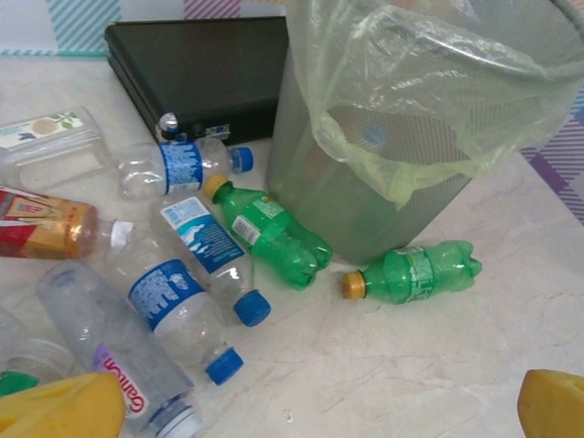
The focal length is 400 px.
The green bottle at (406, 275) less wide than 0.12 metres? Yep
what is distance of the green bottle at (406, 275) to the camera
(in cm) 43
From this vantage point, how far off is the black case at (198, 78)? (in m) 0.49
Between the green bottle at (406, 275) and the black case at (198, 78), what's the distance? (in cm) 35
